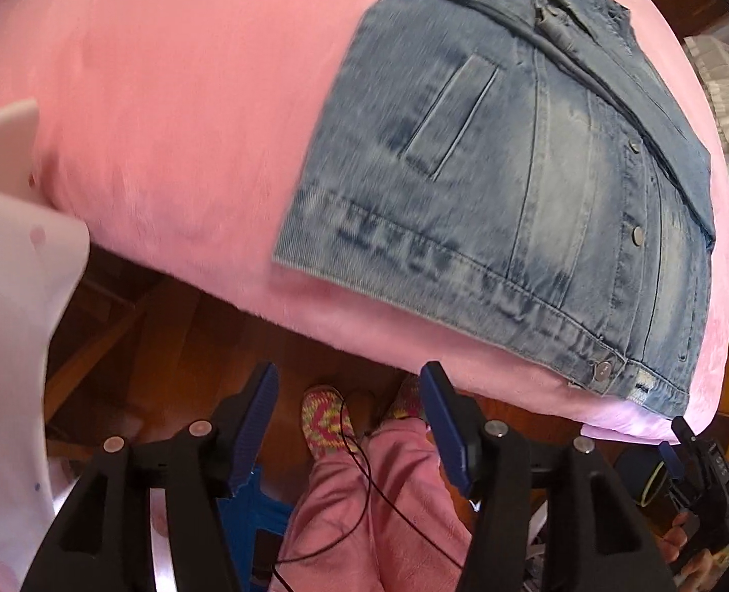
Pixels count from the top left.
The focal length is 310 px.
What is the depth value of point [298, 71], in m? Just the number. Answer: 0.18
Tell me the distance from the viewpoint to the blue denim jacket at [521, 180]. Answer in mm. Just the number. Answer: 204
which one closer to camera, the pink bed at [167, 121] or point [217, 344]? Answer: pink bed at [167, 121]
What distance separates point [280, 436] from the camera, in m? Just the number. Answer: 0.80
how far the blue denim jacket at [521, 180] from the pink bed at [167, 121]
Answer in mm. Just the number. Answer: 266
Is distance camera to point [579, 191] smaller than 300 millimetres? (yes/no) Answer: Yes.
